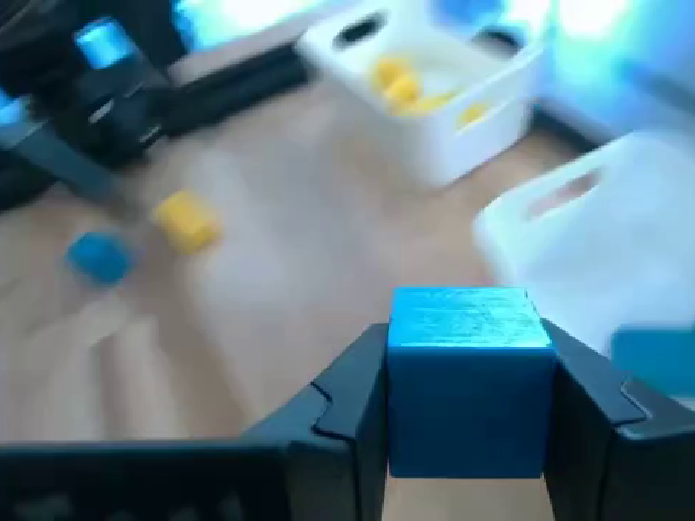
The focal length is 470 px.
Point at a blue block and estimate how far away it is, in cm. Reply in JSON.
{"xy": [469, 345], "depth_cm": 8.5}
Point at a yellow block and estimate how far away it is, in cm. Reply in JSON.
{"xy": [187, 222], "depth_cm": 39.7}
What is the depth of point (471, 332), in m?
0.089
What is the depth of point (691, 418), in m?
0.063
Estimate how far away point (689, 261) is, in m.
0.311
